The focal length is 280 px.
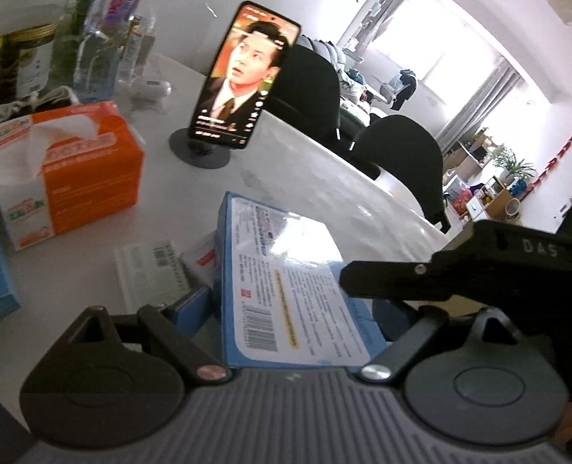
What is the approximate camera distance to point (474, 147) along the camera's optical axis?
3774 mm

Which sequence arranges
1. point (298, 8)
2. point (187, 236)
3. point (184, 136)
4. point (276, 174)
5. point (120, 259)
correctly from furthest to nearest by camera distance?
point (298, 8) > point (276, 174) > point (184, 136) > point (187, 236) > point (120, 259)

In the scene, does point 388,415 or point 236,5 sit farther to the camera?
point 236,5

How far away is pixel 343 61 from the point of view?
278.8cm

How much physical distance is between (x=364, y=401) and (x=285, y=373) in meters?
0.020

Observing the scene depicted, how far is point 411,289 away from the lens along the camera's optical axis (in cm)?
11.6

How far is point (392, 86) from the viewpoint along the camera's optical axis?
3.622 metres

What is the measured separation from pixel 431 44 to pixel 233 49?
4.672m

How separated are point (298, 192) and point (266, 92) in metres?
0.150

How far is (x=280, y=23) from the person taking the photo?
0.752 feet

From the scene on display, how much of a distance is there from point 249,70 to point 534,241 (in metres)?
0.282

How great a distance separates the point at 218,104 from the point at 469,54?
4.891 meters

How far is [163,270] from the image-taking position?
19.1 centimetres

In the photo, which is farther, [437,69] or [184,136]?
[437,69]

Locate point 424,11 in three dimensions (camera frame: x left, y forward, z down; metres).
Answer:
(-2.107, 2.914, -3.402)

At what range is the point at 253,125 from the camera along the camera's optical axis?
305 mm

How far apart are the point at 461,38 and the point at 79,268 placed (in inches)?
199.06

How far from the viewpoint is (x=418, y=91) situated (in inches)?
148.21

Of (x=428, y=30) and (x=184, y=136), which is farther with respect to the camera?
(x=428, y=30)

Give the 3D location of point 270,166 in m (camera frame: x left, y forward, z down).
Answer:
(0.023, 0.394, -0.093)

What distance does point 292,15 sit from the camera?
3.680ft

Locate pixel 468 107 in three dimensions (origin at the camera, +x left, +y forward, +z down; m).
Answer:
(-2.969, 3.555, -2.036)

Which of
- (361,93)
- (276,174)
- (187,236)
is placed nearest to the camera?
(187,236)
